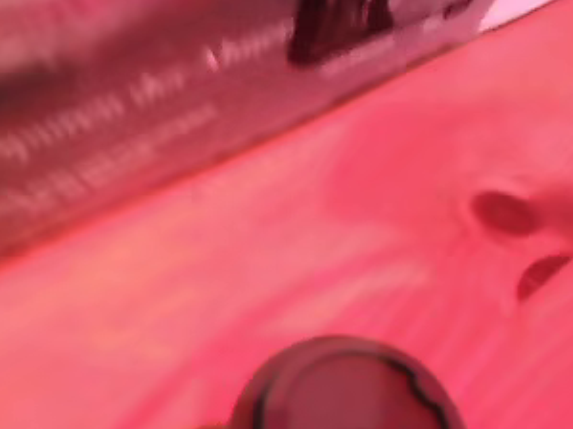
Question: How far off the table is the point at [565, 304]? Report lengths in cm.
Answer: 0 cm

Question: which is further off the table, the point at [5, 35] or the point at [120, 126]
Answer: The point at [5, 35]

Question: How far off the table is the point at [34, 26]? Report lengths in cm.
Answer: 6 cm

